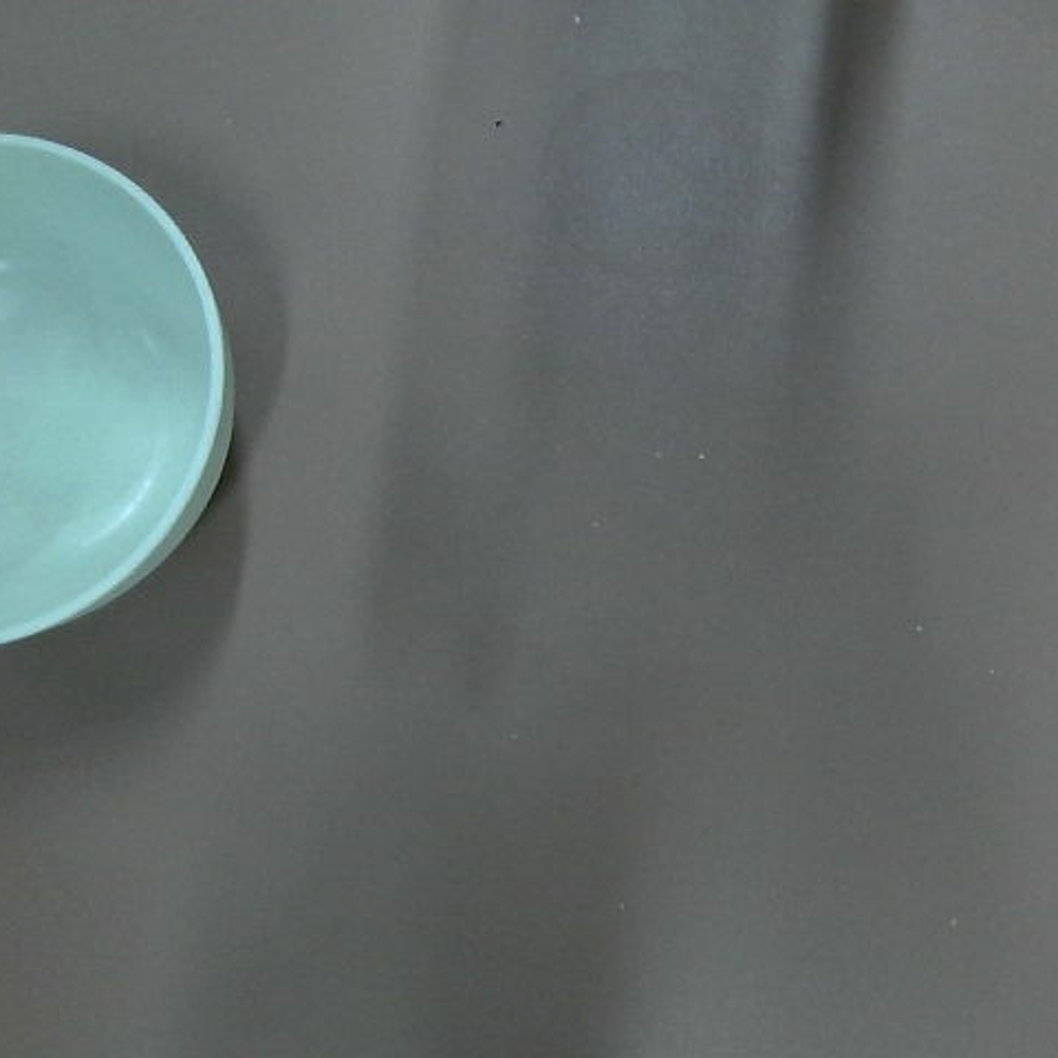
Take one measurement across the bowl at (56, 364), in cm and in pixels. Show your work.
Physical size ≈ 12.6 cm
Opposite edges: (57, 144), (57, 624)
Size in the image = 624 - 144 = 480 px
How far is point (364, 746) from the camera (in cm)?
30.0
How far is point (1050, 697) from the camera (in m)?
0.301
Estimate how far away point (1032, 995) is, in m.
0.290
